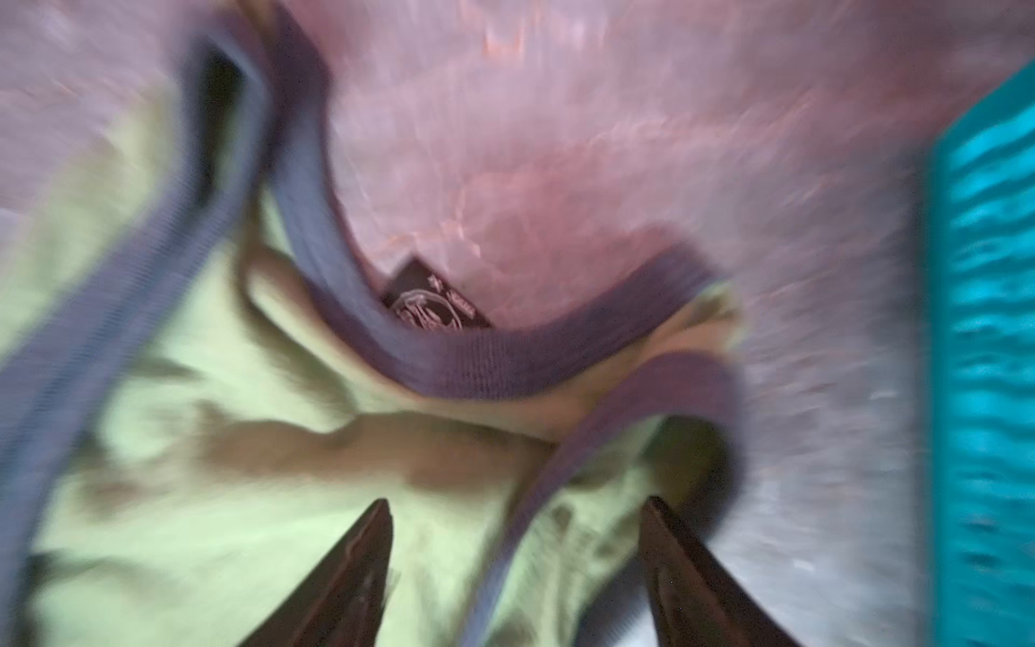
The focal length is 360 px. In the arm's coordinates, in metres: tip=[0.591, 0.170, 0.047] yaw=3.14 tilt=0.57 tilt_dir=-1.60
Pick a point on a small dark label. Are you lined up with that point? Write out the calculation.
Small dark label: pixel (426, 302)
Going straight down, the gripper lands at: (505, 484)
Error right in the image ≈ -0.027 m
Error up in the image ≈ 0.058 m
Image right, in the arm's axes = (cos(yaw), sin(yaw)) = (cos(3.14), sin(3.14)) = (-1.000, 0.002)
Image up, in the arm's axes = (-sin(yaw), cos(yaw)) = (-0.002, -1.000)
Move = error right × image right + error up × image up = -0.027 × (-1.000, 0.002) + 0.058 × (-0.002, -1.000) = (0.027, -0.058) m
New position = tip + move = (0.591, 0.170) + (0.027, -0.058) = (0.618, 0.112) m
Length of the move = √(0.027² + (-0.058)²) = 0.064 m
Lined up (within 0.02 m)? 0.064 ≥ 0.02, so no
